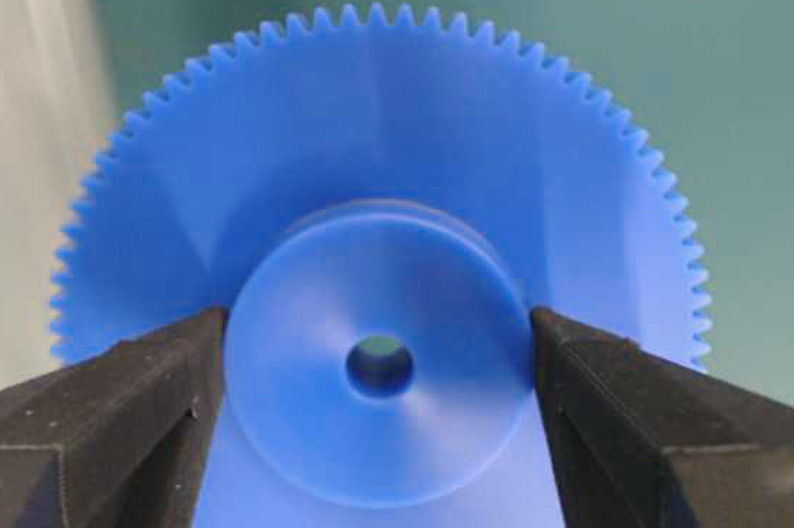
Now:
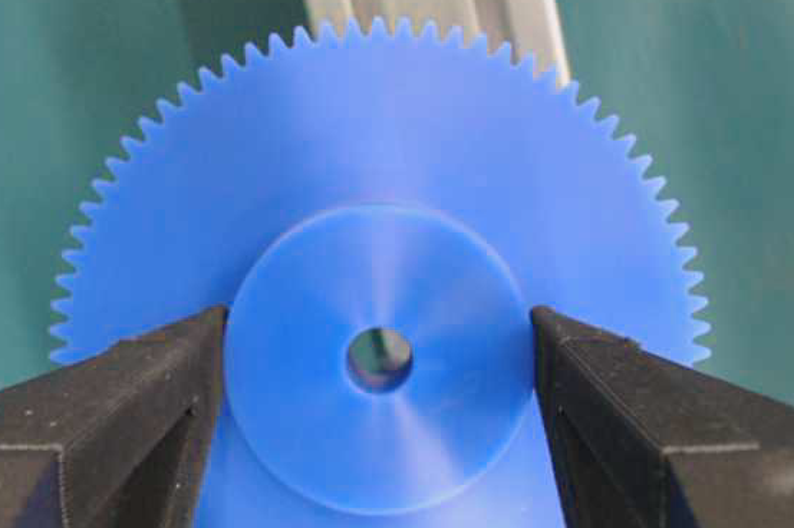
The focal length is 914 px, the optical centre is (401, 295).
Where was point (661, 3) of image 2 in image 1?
out of view
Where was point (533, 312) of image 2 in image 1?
moved
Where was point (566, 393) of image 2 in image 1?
on the gripper
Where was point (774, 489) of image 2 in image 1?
on the gripper
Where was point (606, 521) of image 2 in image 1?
on the gripper
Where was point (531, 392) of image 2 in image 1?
moved
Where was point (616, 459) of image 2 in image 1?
on the gripper
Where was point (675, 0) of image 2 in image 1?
out of view
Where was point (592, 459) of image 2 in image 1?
on the gripper
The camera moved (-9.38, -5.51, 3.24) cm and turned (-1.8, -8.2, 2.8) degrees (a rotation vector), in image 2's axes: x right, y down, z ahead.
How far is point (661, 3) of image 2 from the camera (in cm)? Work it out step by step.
Same point in image 1: out of view, so can't triangulate
Depth by eye ≈ 22.6 cm
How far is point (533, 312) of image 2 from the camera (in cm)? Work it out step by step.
Same point in image 1: it moved, so can't triangulate
Depth by eye ≈ 16.3 cm
